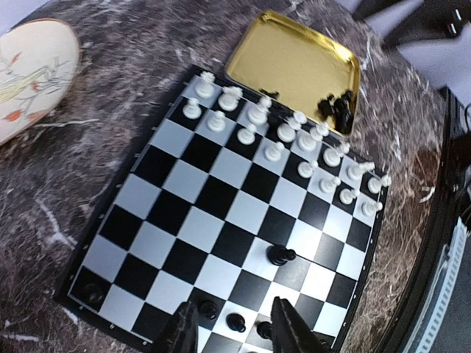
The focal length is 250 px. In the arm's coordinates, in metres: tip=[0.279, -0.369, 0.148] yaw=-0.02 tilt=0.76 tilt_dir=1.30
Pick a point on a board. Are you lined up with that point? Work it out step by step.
Board: pixel (190, 215)
Going straight down, the gripper lands at: (203, 283)
Gap right in the picture ≈ -0.012 m
Gap up in the picture ≈ 0.060 m
Picture right, in the arm's axes = (cos(yaw), sin(yaw)) = (cos(-0.02), sin(-0.02)) = (1.000, -0.020)
Picture up, in the arm's axes = (-sin(yaw), cos(yaw)) = (0.020, 1.000)
Move = gap right × picture right + gap up × picture up = -0.012 × (1.000, -0.020) + 0.060 × (0.020, 1.000) = (-0.011, 0.060) m
Target = tip + move = (0.279, -0.369) + (-0.011, 0.060) = (0.268, -0.309) m
Length of the move = √((-0.011)² + 0.060²) = 0.061 m
Lined up (within 0.02 m)? 0.061 ≥ 0.02, so no
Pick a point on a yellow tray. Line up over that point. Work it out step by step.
Yellow tray: pixel (282, 56)
Going straight down, the gripper lands at: (203, 283)
Gap right in the picture ≈ 0.103 m
Gap up in the picture ≈ 0.279 m
Picture right, in the arm's axes = (cos(yaw), sin(yaw)) = (cos(-0.02), sin(-0.02)) = (1.000, -0.020)
Picture up, in the arm's axes = (-sin(yaw), cos(yaw)) = (0.020, 1.000)
Move = gap right × picture right + gap up × picture up = 0.103 × (1.000, -0.020) + 0.279 × (0.020, 1.000) = (0.109, 0.277) m
Target = tip + move = (0.279, -0.369) + (0.109, 0.277) = (0.388, -0.092) m
Length of the move = √(0.109² + 0.277²) = 0.298 m
Lined up already (within 0.02 m)? 0.298 ≥ 0.02, so no
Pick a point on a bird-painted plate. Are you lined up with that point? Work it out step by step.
Bird-painted plate: pixel (40, 51)
Going straight down, the gripper lands at: (203, 283)
Gap right in the picture ≈ -0.228 m
Gap up in the picture ≈ 0.258 m
Picture right, in the arm's axes = (cos(yaw), sin(yaw)) = (cos(-0.02), sin(-0.02)) = (1.000, -0.020)
Picture up, in the arm's axes = (-sin(yaw), cos(yaw)) = (0.020, 1.000)
Move = gap right × picture right + gap up × picture up = -0.228 × (1.000, -0.020) + 0.258 × (0.020, 1.000) = (-0.223, 0.263) m
Target = tip + move = (0.279, -0.369) + (-0.223, 0.263) = (0.056, -0.106) m
Length of the move = √((-0.223)² + 0.263²) = 0.345 m
Lined up (within 0.02 m)? 0.345 ≥ 0.02, so no
